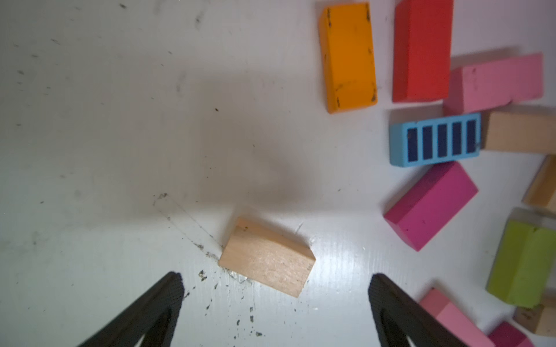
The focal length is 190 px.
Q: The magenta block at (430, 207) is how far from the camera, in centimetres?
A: 13.4
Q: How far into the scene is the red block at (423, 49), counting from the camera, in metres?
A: 0.122
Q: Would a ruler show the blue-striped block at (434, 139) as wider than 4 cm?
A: Nope.
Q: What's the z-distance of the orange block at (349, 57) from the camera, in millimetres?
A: 118
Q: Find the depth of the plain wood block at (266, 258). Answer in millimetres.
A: 126
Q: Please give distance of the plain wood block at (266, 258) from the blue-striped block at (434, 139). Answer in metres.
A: 0.134
